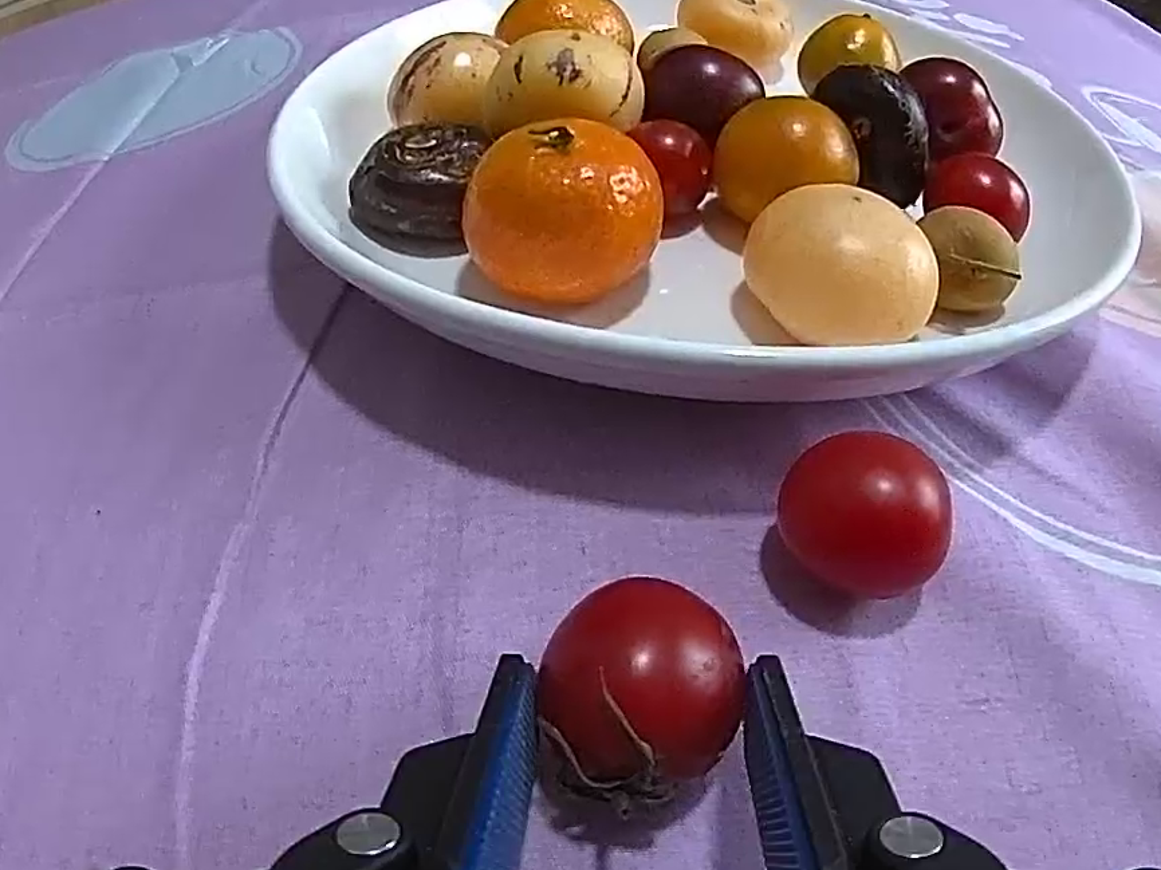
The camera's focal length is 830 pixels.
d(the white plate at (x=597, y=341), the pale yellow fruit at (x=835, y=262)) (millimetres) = 59
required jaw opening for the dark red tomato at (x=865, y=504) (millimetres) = 31
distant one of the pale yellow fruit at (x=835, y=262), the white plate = pale yellow fruit
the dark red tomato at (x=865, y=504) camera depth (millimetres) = 136
